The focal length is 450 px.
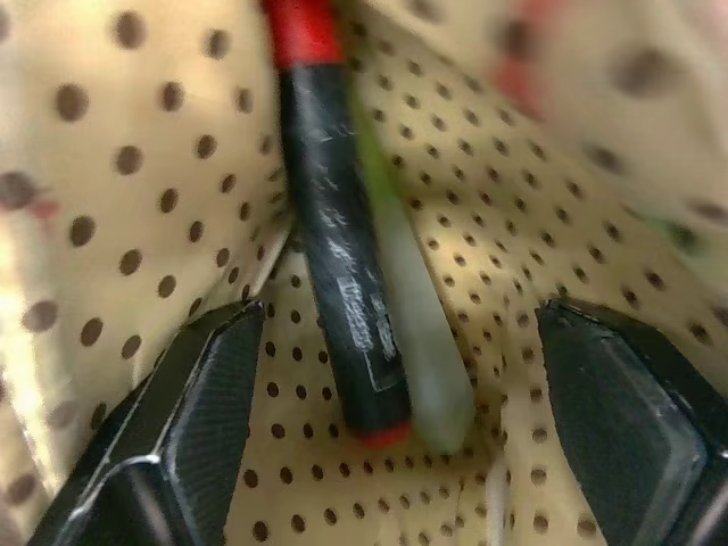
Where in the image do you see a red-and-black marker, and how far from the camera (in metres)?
(336, 261), 0.109 metres

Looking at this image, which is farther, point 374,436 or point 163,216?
point 374,436

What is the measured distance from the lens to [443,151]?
0.121 metres

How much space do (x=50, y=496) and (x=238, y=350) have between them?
0.034m

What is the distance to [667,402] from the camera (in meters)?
0.062

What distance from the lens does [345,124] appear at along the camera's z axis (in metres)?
0.108

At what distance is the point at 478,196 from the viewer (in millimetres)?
123

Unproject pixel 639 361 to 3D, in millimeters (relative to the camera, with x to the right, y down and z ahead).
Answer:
(43, 14, 68)

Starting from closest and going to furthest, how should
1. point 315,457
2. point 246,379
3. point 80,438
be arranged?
point 80,438 → point 246,379 → point 315,457

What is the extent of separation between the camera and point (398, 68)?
0.351 feet

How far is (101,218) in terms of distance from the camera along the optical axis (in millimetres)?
62

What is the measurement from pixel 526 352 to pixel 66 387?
3.99 inches

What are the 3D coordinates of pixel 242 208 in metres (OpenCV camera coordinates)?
(-0.025, -0.014, 0.096)

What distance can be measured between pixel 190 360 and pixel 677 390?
7.2cm

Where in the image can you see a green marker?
[415, 353]

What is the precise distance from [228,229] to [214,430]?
4.1cm

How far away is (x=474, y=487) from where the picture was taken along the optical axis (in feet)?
0.433

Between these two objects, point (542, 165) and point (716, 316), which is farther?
point (542, 165)

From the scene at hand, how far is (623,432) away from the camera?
6.9 cm
